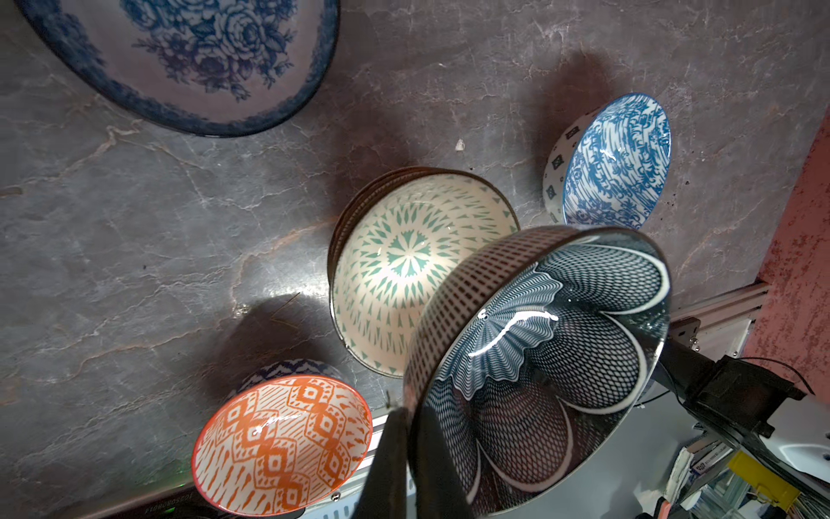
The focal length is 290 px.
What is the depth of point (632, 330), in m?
0.13
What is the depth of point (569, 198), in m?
0.28
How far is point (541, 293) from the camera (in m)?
0.14
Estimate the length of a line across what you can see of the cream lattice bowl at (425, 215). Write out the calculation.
Physical span ≈ 10.1 cm
Edge pixels: (340, 335), (467, 173)
Span in pixels = √((467 - 340)² + (335 - 173)²) = 206 px
